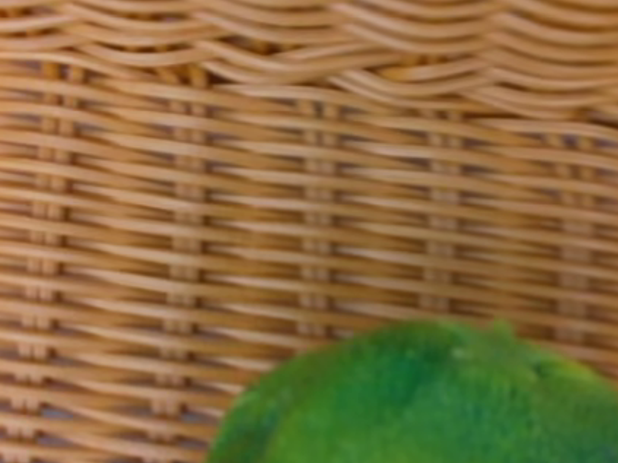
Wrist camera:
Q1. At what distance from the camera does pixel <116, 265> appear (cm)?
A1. 17.4 cm.

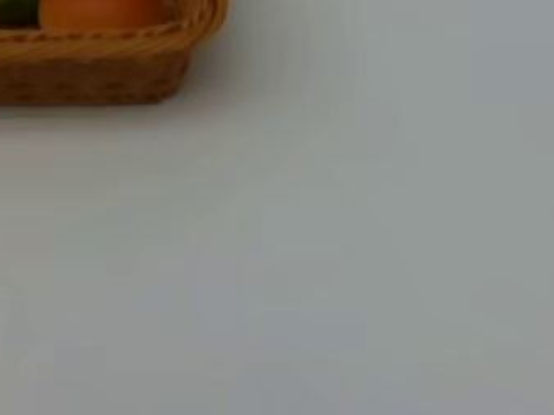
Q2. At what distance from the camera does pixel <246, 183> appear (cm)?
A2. 51.7 cm.

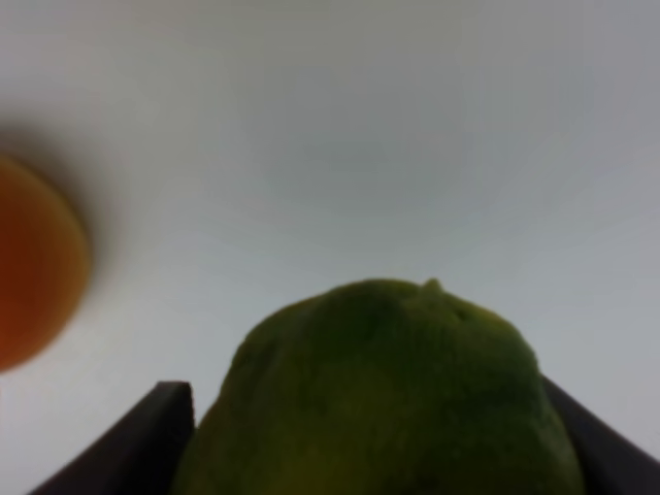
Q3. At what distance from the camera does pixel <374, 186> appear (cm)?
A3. 19.4 cm.

